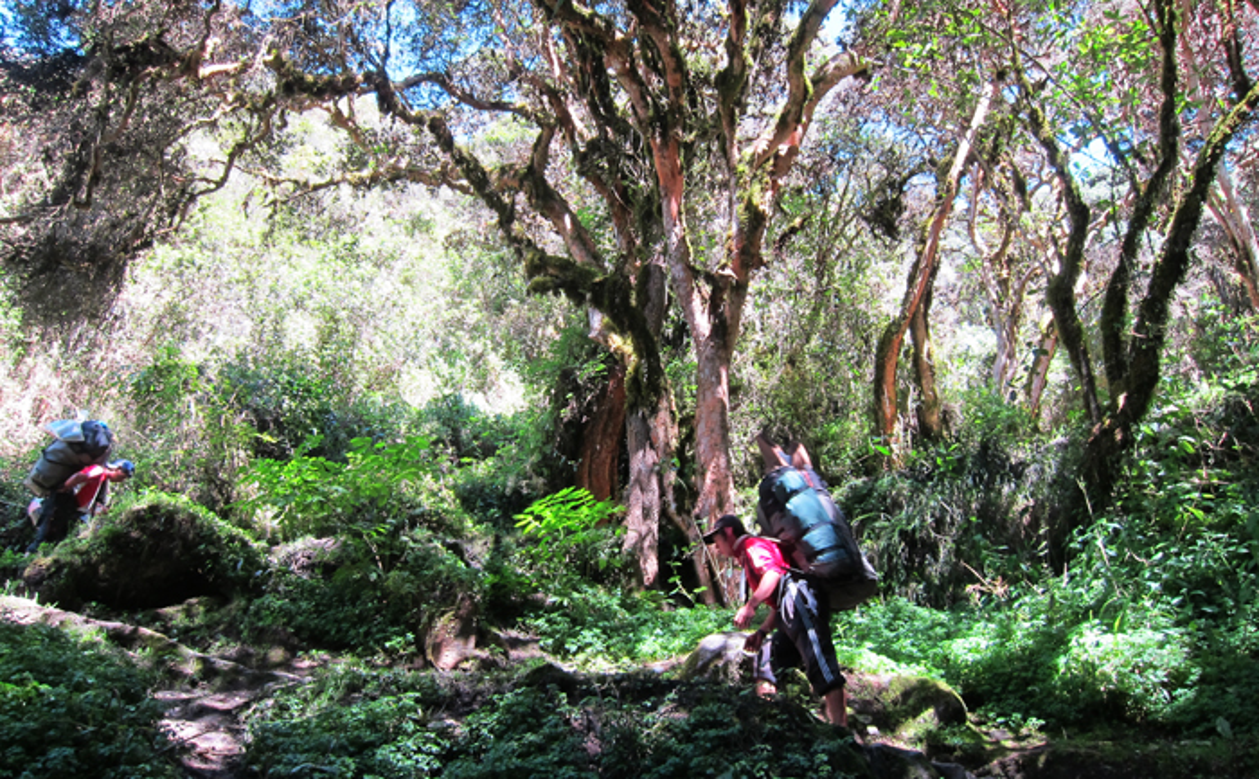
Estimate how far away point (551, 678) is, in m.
4.562
